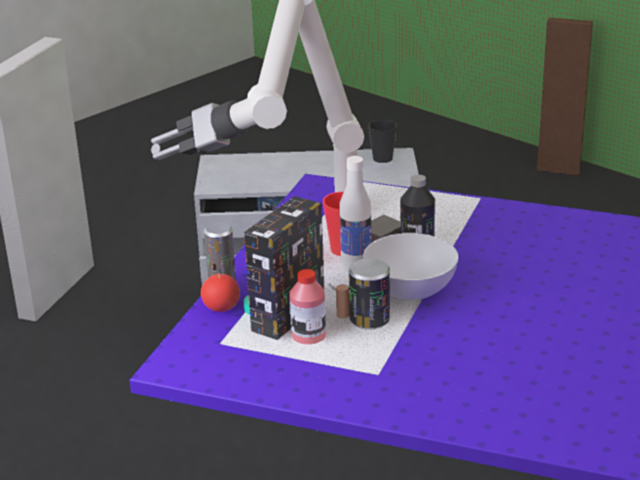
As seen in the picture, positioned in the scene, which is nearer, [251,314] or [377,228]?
[251,314]

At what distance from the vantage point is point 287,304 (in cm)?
209.7

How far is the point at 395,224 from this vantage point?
240.8 centimetres

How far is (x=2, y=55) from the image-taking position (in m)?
4.902

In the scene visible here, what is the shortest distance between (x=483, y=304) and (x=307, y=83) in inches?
139.77

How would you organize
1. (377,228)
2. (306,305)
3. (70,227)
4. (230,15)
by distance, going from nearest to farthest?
(306,305), (377,228), (70,227), (230,15)

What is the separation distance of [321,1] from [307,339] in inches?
143.33

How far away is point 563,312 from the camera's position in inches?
84.83

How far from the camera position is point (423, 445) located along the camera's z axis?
6.086ft

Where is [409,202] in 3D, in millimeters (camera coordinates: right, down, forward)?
(175, -73, 2312)

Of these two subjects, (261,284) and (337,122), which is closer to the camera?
(261,284)

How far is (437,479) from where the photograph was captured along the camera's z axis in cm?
308.6

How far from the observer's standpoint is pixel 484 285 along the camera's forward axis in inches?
88.43

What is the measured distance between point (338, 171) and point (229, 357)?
1.851ft

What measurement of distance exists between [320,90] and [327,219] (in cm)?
26.3

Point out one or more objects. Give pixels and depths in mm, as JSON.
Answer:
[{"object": "can", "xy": [369, 293], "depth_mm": 2081}, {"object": "bottle", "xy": [307, 309], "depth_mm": 2051}]

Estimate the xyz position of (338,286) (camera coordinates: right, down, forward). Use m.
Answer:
(0.034, 0.084, 2.142)

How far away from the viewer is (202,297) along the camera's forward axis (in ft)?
7.125
